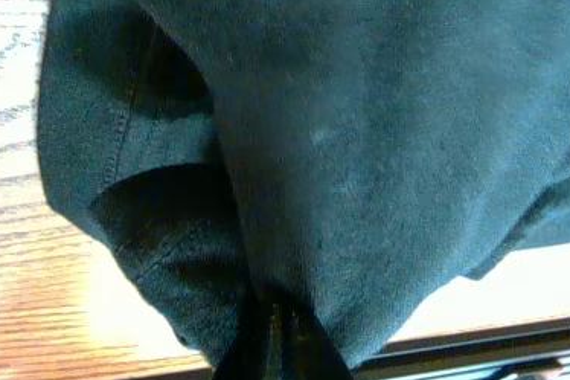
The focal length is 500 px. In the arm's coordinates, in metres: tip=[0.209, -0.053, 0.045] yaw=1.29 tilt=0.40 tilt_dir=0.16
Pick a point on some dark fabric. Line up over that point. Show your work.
Dark fabric: at (395, 77)
Going straight down, the gripper lands at: (256, 177)
Offset right in the picture ≈ 0.037 m
Offset up in the picture ≈ 0.017 m
Picture right, in the arm's axes = (cos(yaw), sin(yaw)) = (cos(1.29), sin(1.29)) = (0.277, 0.961)
Picture up, in the arm's axes = (-sin(yaw), cos(yaw)) = (-0.961, 0.277)
Move = offset right × picture right + offset up × picture up = 0.037 × (0.277, 0.961) + 0.017 × (-0.961, 0.277) = (-0.006, 0.040) m
Goal = tip + move = (0.209, -0.053) + (-0.006, 0.040) = (0.203, -0.013) m
Distance to move = √((-0.006)² + 0.040²) = 0.040 m
Lined up to begin with (within 0.02 m)? 0.040 ≥ 0.02, so no
